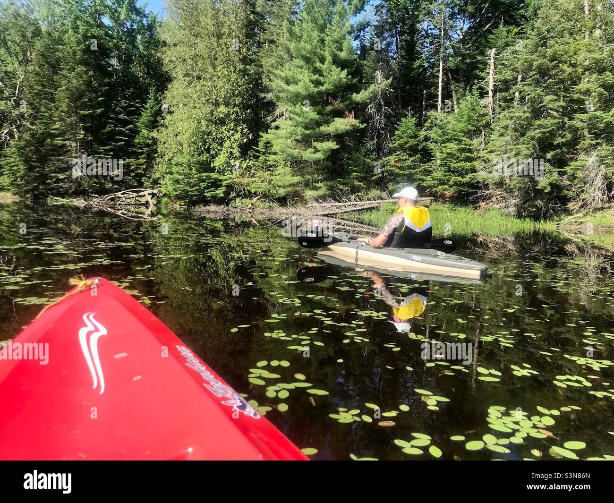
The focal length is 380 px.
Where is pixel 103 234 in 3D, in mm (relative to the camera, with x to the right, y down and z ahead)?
(-6897, -591, 12805)

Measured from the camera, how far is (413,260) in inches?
332

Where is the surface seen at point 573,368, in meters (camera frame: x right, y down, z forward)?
(2.87, 1.26, 4.08)

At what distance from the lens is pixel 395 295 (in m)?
6.72

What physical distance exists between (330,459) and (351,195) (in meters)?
21.4

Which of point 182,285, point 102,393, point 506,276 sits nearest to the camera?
point 102,393

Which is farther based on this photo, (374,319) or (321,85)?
(321,85)

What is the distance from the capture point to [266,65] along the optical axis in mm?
26578

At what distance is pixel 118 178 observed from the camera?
31234 millimetres

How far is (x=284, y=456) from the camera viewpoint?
6.43ft

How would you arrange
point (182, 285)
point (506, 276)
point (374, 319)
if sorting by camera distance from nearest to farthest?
1. point (374, 319)
2. point (182, 285)
3. point (506, 276)

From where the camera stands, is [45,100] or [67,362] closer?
[67,362]

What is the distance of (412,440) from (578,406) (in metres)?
1.70

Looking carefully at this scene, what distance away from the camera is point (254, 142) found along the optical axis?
1140 inches

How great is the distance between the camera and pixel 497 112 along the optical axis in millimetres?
24094

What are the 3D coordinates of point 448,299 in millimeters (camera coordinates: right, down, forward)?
(2456, 828, 6570)

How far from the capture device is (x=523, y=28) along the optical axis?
88.2 ft

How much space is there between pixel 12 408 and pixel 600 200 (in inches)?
975

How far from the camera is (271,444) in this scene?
202 centimetres

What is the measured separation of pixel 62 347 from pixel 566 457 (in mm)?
3871

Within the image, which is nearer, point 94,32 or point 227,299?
point 227,299

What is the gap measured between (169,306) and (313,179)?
63.2 feet

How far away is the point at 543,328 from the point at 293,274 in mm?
4637
